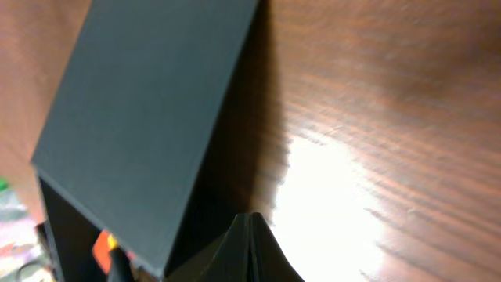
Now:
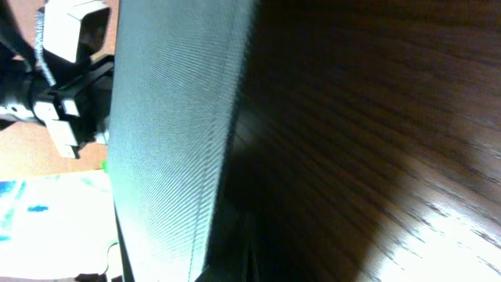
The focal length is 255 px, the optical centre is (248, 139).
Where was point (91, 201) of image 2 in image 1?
out of view
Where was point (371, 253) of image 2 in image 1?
[265, 161]
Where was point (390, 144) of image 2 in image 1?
[264, 90]
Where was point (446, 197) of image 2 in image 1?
[293, 112]
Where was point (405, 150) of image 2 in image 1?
[272, 91]
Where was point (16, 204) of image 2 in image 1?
out of view
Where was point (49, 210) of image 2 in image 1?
out of view
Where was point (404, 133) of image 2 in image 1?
[270, 82]
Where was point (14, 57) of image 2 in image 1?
out of view
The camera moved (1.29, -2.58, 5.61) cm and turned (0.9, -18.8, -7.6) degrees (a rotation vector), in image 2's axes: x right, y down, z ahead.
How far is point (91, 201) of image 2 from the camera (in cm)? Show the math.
Match in image 1: out of view, so can't triangulate
Estimated depth ~ 101.9 cm
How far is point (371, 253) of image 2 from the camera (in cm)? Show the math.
Match in image 1: (265, 161)
Lens distortion: small
Without the rotation = (265, 161) rotated by (-0.9, 18.8, 7.6) degrees = (350, 175)
Disparity in y = 175 - 253 = -78 px
Pixels from centre = 175 - 139 = 36 px
Depth = (focal length * move down - pixels from centre * move ahead) / disparity = (255 * (-2.58) - 36 * 5.61) / (-78) = (-657.9 - 201.96) / (-78) = -859.86 / (-78) = 11.0 cm
